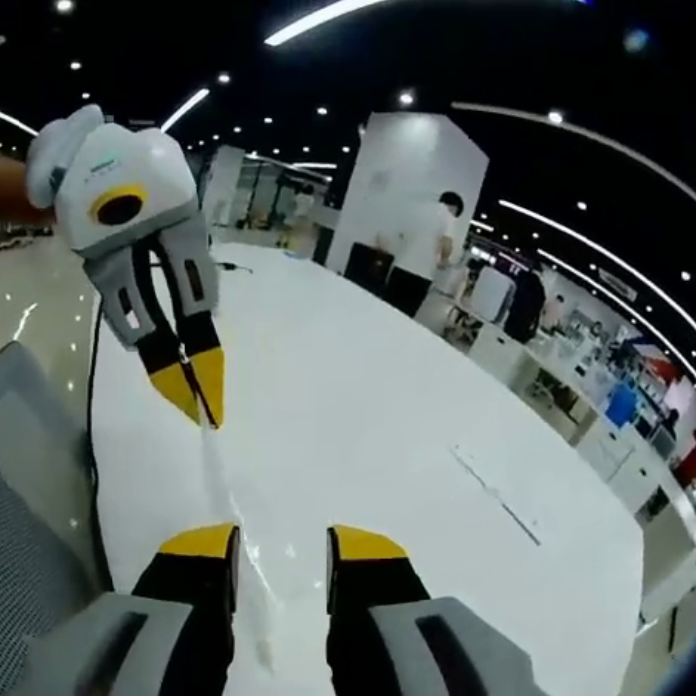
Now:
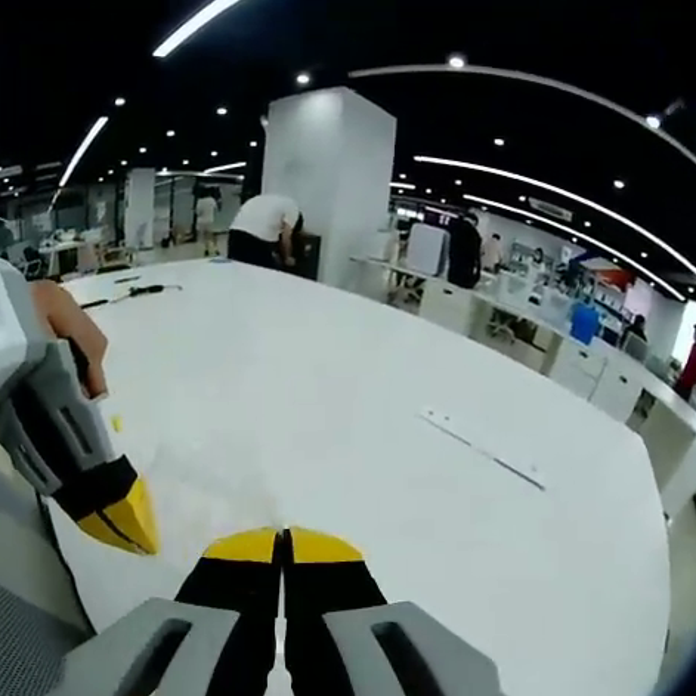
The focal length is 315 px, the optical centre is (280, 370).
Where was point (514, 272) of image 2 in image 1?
[569, 339]
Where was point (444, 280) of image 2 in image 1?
[500, 328]
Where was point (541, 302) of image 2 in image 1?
[586, 374]
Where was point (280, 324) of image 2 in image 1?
[341, 330]
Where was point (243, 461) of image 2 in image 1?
[284, 444]
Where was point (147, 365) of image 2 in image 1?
hidden
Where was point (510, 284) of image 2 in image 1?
[562, 349]
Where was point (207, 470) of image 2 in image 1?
[250, 444]
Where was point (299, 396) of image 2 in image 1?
[346, 401]
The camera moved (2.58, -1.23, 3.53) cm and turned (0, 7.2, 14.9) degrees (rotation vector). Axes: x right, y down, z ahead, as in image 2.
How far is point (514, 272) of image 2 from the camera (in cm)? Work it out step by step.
Same point in image 1: (569, 339)
Lens distortion: too large to triangulate
Depth ≈ 180.6 cm
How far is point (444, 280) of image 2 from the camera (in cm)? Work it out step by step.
Same point in image 1: (500, 328)
Lens distortion: too large to triangulate
Depth ≈ 222.6 cm
